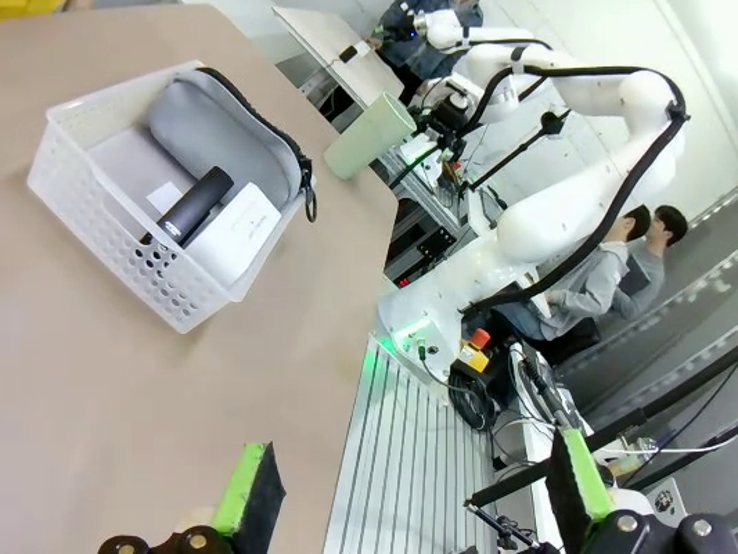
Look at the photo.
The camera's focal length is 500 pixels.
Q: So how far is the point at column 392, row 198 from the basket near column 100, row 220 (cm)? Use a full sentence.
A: Between the point at column 392, row 198 and the basket near column 100, row 220, the distance is 79.7 cm.
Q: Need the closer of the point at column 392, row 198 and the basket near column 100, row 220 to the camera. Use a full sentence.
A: Out of the point at column 392, row 198 and the basket near column 100, row 220, closest to the camera is the basket near column 100, row 220.
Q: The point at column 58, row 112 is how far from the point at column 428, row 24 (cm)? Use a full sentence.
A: The straight-line distance between the point at column 428, row 24 and the point at column 58, row 112 is 138.3 cm.
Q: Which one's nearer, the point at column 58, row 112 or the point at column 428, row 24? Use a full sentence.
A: Checking the point at column 58, row 112 against the point at column 428, row 24, the one with less depth is the point at column 58, row 112.
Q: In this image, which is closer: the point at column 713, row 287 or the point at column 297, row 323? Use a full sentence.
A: Between the point at column 713, row 287 and the point at column 297, row 323, the one closer to the camera is the point at column 297, row 323.
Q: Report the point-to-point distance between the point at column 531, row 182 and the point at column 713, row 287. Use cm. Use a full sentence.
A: The real-world distance between the point at column 531, row 182 and the point at column 713, row 287 is approximately 125.3 cm.
